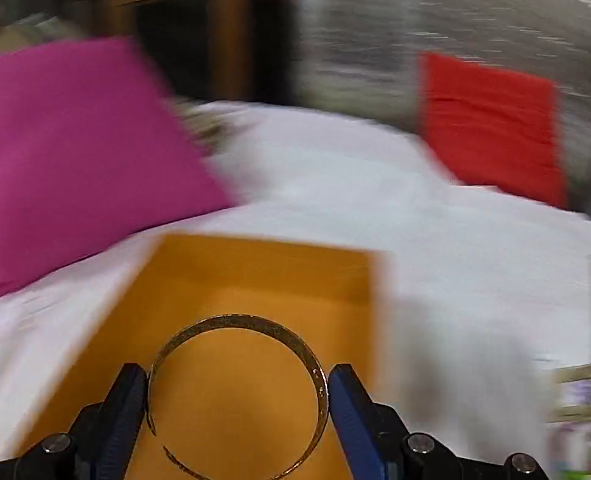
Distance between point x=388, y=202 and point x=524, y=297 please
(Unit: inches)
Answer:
10.5 inches
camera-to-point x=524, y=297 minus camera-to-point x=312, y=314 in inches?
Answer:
2.1 inches
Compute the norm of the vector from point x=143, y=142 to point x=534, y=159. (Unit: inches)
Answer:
34.3 inches
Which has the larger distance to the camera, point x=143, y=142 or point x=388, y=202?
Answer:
point x=388, y=202
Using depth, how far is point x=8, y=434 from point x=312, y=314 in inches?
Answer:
11.4 inches
